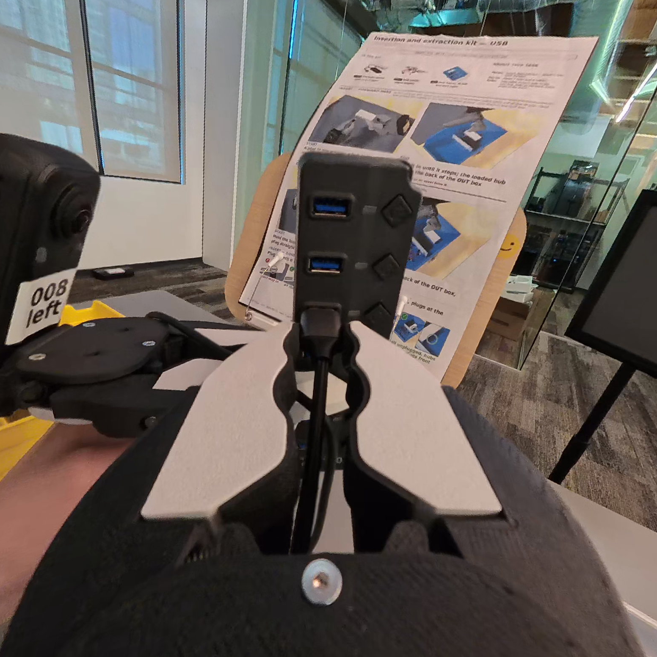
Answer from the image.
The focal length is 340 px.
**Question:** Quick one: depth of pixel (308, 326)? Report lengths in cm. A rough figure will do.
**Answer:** 13

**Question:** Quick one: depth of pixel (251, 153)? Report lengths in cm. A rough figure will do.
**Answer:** 345

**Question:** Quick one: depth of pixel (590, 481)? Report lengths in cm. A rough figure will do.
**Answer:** 156

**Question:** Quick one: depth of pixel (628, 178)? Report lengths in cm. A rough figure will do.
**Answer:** 440

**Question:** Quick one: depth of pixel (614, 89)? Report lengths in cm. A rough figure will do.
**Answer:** 447

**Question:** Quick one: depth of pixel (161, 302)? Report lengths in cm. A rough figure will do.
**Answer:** 77

